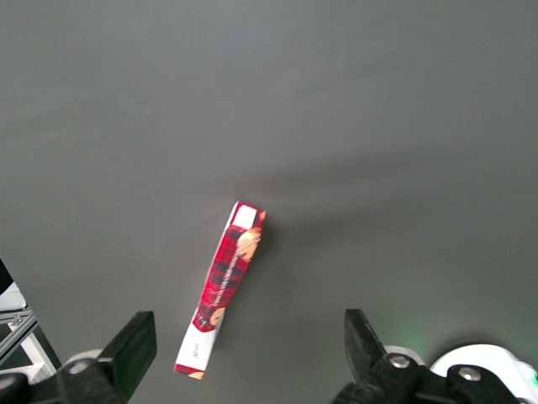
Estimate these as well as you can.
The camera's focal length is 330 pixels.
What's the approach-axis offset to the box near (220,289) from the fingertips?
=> 11.1in
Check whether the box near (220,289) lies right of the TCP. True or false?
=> false
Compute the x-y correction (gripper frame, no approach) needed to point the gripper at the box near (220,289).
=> left 2.3in, down 4.4in
